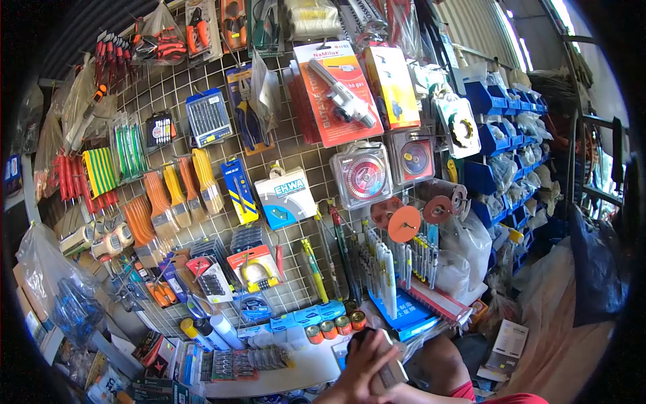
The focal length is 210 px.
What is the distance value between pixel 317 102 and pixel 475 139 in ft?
1.47

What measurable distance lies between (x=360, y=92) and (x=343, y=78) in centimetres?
4.4

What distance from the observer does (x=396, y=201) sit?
601 millimetres

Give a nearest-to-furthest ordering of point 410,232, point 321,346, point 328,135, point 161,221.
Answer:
point 328,135 → point 161,221 → point 410,232 → point 321,346

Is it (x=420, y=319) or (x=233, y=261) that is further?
(x=420, y=319)

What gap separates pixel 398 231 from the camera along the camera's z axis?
0.54 m

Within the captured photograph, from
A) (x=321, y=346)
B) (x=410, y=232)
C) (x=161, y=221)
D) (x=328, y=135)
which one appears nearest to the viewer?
(x=328, y=135)

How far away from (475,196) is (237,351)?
1.10m

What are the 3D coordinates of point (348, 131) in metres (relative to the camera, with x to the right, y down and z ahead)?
(0.050, -0.139, 0.372)

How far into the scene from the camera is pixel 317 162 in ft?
1.94

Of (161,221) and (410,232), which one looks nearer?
(161,221)

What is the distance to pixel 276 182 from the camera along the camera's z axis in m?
0.53

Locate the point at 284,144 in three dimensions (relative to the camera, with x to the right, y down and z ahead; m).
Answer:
(-0.109, -0.175, 0.573)

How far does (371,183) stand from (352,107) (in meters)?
0.27

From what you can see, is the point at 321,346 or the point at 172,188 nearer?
the point at 172,188

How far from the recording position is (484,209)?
2.066 feet

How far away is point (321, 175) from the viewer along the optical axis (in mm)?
606

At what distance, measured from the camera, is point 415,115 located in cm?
39.1

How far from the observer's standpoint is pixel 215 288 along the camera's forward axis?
1.581ft

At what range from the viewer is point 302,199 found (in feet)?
1.81

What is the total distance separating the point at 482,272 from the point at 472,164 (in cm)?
43.0

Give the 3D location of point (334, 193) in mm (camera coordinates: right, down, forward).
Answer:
(37, -37, 633)

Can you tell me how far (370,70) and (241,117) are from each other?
0.34m
